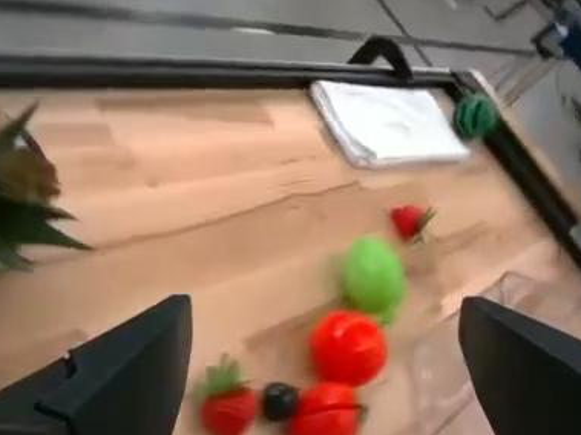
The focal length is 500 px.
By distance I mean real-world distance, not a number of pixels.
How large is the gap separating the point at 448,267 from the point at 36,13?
4.908 feet

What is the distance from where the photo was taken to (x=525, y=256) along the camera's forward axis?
0.514 m

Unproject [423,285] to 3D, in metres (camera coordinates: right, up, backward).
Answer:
(0.112, -0.057, -0.416)

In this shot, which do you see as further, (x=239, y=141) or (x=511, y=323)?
(x=239, y=141)

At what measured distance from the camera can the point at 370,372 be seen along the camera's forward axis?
31.9cm

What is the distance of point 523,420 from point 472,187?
0.479m

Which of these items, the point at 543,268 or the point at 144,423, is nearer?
the point at 144,423

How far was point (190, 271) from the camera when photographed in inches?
12.55

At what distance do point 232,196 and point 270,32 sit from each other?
180.8 centimetres

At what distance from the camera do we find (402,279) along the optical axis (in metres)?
0.376

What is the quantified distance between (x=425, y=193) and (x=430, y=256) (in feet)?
0.240

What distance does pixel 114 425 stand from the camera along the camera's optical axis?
0.219ft

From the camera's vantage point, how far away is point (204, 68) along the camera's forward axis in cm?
41.9

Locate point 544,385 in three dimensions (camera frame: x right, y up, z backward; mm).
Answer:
(40, -26, -78)

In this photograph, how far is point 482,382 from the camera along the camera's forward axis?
0.096 metres

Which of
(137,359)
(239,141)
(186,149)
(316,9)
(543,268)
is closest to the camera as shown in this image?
(137,359)

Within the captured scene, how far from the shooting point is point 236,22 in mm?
1938

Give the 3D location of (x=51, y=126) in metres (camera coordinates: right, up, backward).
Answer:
(-0.158, 0.060, -0.325)

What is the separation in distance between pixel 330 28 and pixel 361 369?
217.2cm

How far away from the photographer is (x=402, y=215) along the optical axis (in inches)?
17.17

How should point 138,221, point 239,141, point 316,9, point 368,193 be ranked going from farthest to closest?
point 316,9 → point 368,193 → point 239,141 → point 138,221

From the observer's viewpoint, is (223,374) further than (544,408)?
Yes

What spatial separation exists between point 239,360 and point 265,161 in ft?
0.550
